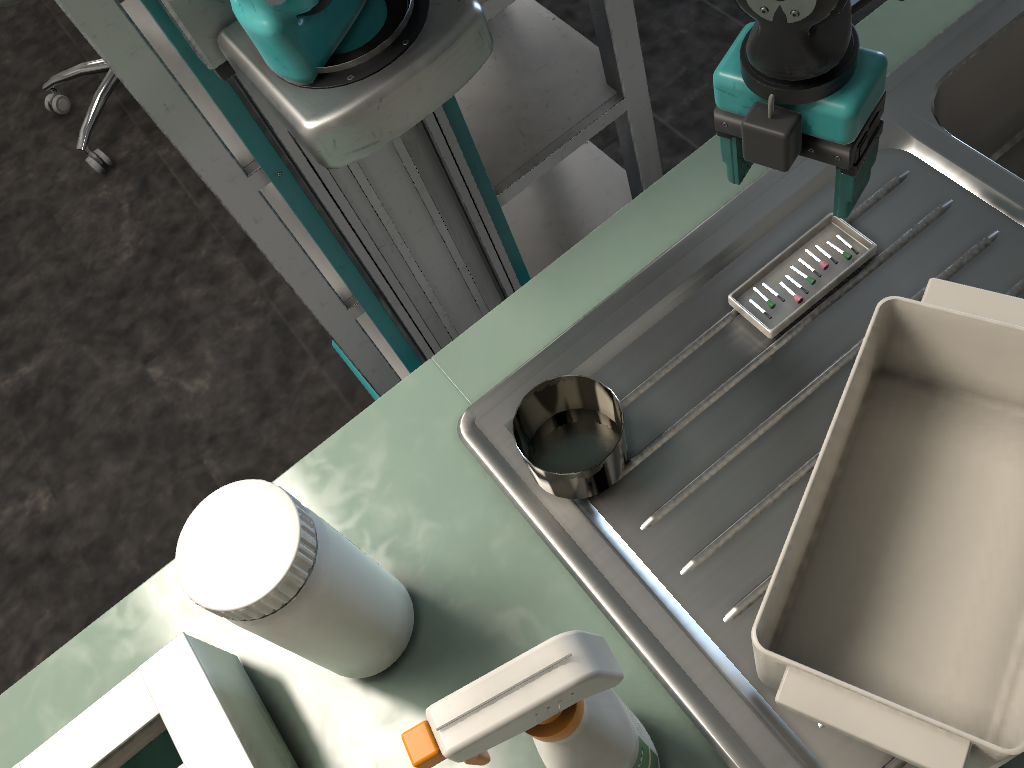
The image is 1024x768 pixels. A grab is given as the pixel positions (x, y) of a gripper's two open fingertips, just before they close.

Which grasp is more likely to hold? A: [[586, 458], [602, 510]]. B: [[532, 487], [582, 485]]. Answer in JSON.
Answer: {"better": "A", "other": "finger_hits_object"}

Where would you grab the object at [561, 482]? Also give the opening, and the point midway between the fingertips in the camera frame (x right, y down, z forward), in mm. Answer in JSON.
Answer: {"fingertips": [[524, 483], [639, 461]], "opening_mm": 89, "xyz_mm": [52, 67, 718]}

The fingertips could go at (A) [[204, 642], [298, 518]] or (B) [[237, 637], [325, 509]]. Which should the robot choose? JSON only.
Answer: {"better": "B", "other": "finger_hits_object"}

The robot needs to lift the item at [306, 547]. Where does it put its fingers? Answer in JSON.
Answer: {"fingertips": [[218, 623], [304, 496]]}

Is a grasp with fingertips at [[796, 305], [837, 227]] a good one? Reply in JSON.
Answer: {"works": false, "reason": "too_narrow"}

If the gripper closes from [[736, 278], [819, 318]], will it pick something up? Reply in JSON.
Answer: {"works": true}

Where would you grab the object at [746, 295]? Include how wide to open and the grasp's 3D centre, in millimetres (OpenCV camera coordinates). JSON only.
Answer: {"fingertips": [[769, 253], [835, 305]], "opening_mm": 73, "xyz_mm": [235, -85, 774]}

